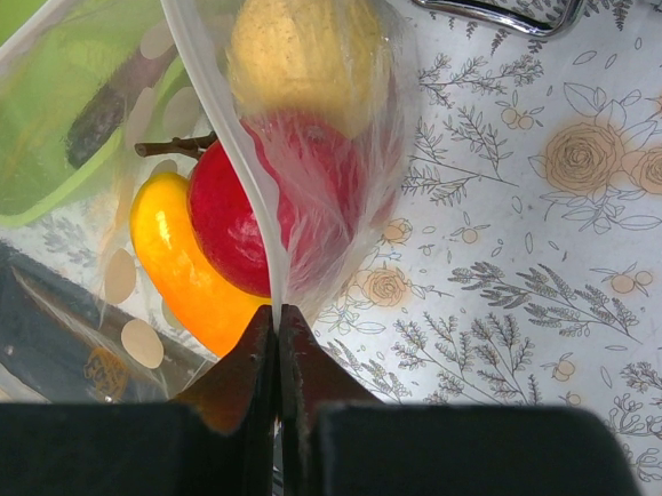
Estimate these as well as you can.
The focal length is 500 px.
Q: how much further does the gripper need to advance to be level with the yellow fruit at pixel (308, 42)
A: 9.8 centimetres
B: 3.1 centimetres
C: 1.7 centimetres
D: 5.5 centimetres
A: A
Q: Measure the gap from the fingertips to the red fruit at pixel (308, 159).
A: 6.0 centimetres
B: 11.5 centimetres
C: 41.7 centimetres
D: 21.9 centimetres
A: A
Q: aim check on the yellow fruit at pixel (308, 42), tolerance 2 centimetres
A: Yes
B: No
A: B
